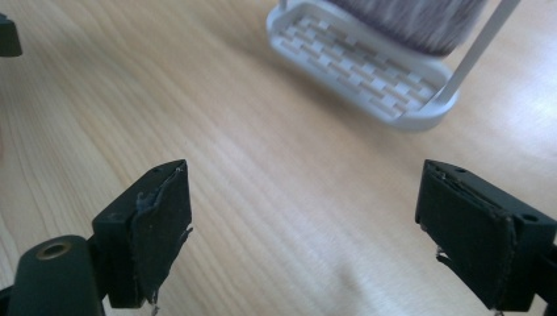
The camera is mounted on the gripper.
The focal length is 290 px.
Does pixel 518,63 or pixel 258,253 sit farther from the camera? Answer in a sentence.

It would be pixel 518,63.

Depth to pixel 192,303, please. Report lengths in mm. Tell me briefly.

Approximately 152 millimeters.

I'm trying to figure out if pixel 313,285 or pixel 347,38 is closer to the camera. Which? Answer in a sentence.

That would be pixel 313,285.

Along the viewing direction, how far away is pixel 497,148, in mm? Tell me briefly.

About 193 millimeters from the camera.

What depth does the camera see pixel 132,232 at, in mm? Answer in a sentence.

It's 62 millimeters away.

So how far is pixel 258,253 from pixel 192,303, in mm? Tell me briefly.

Just about 43 millimeters.

What's the distance between pixel 313,285 and pixel 347,38, in mm? Answer in a sentence.

I get 201 millimeters.

